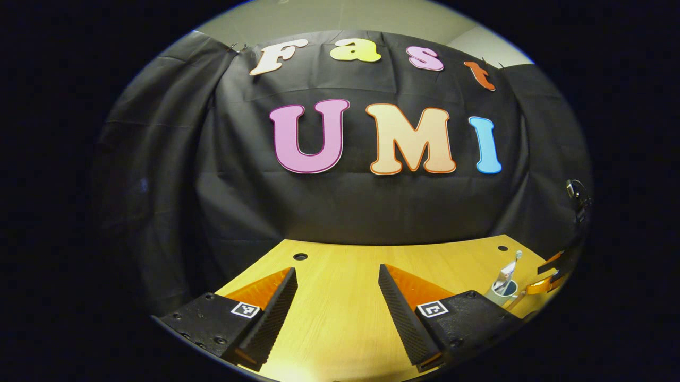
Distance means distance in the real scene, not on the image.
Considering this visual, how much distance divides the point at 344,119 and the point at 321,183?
276 mm

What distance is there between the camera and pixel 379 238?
24.51 inches

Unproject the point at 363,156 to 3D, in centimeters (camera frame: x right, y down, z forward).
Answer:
(8.3, -15.0, 56.8)

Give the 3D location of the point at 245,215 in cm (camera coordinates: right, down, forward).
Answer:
(-38.1, 9.8, 61.1)

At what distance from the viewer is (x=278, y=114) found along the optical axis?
1.837ft

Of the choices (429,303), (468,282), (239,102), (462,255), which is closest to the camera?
(429,303)

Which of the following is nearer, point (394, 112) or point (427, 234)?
point (394, 112)

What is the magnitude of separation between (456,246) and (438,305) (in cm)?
66.1

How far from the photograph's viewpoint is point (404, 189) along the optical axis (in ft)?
1.895

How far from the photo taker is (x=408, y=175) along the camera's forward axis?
1.860 feet

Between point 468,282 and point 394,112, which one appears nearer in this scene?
point 468,282

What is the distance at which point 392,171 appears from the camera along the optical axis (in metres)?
0.565

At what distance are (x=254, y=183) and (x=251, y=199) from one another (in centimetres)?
7.6

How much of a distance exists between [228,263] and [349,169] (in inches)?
29.41

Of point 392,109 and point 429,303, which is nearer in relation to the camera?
point 429,303

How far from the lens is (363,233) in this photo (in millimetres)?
624

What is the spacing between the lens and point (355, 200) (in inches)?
23.63

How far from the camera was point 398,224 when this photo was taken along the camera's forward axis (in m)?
0.605

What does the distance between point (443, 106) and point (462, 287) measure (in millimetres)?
735

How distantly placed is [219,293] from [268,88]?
855 millimetres

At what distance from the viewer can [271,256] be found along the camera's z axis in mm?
526

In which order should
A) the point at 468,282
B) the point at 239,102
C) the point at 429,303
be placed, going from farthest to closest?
the point at 239,102, the point at 468,282, the point at 429,303

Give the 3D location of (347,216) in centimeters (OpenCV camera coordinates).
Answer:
(2.8, 9.3, 61.5)
